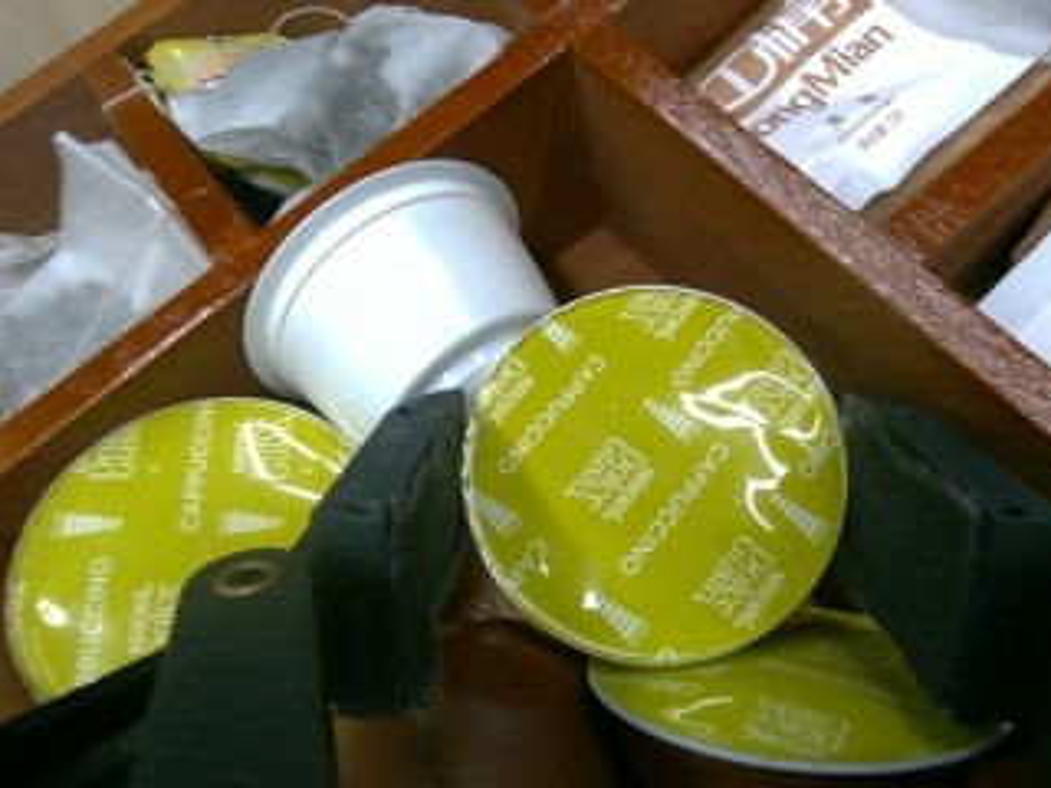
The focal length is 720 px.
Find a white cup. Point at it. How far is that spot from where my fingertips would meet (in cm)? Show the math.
Where the fingertips would meet: pixel (643, 435), depth: about 11.2 cm
White cup: pixel (402, 290), depth: about 10.2 cm
Ahead = object depth - fingertip depth = 10.2 - 11.2 = -1.0 cm
Right of the fingertips: about -3.5 cm
Down from the fingertips: about -2.1 cm
Total distance = sqrt(ahead^2 + right^2 + down^2) = sqrt((-1.0)^2 + (-3.5)^2 + (-2.1)^2) = 4.2 cm
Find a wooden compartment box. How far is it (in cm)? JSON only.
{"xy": [658, 198], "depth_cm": 12.4}
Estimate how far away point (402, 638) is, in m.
0.071
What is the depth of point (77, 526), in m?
0.101
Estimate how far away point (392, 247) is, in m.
0.104
